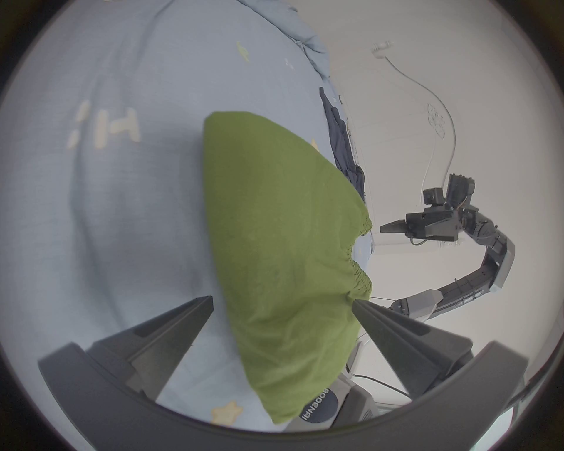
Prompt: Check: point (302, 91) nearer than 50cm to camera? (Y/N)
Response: Y

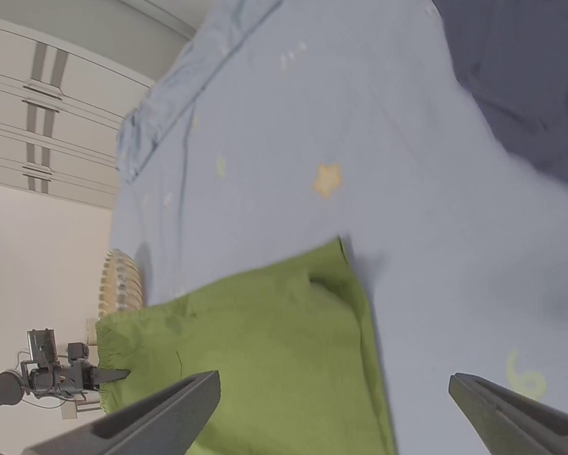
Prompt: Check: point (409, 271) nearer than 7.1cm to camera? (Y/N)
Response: N

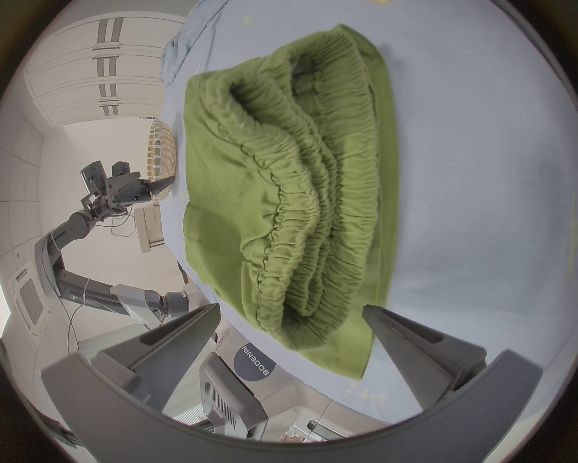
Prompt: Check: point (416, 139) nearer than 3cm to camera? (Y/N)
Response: N

